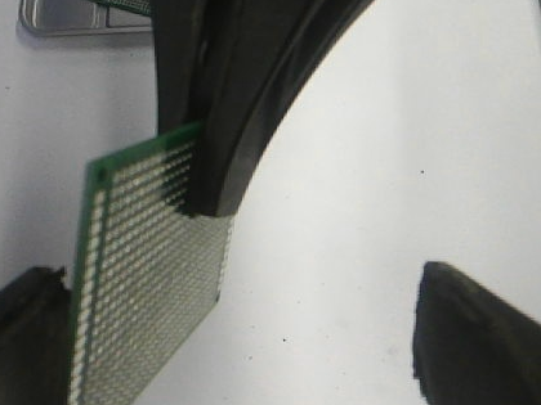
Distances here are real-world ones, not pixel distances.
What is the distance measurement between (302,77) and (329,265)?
223mm

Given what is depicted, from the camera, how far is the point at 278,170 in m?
0.37

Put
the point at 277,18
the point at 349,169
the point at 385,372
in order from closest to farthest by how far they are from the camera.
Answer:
the point at 277,18, the point at 385,372, the point at 349,169

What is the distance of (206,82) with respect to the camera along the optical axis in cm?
12.6

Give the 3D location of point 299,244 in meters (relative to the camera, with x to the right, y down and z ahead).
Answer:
(0.016, 0.023, 0.355)

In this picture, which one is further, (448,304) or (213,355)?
(213,355)

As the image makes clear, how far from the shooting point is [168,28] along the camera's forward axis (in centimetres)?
12.5

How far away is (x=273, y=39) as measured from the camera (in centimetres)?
11.8

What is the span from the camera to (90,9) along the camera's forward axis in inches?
15.68

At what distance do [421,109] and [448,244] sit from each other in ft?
0.27

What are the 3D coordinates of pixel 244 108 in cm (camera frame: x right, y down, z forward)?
(-0.5, -1.8, 12.2)

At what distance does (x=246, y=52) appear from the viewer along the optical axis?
0.391 ft

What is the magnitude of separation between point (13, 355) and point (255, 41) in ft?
0.23

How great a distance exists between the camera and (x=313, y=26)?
5.37 inches

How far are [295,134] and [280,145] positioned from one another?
12mm

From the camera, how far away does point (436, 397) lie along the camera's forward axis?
0.12 meters

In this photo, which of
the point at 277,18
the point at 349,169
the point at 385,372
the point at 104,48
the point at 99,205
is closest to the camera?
the point at 99,205

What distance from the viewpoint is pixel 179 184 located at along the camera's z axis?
12.5 centimetres

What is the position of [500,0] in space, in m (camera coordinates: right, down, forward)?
(0.142, -0.125, 0.395)

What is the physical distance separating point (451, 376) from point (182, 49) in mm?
77

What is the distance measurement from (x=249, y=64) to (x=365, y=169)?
9.97 inches

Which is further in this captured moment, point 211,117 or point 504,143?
point 504,143

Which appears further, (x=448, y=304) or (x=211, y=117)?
(x=211, y=117)
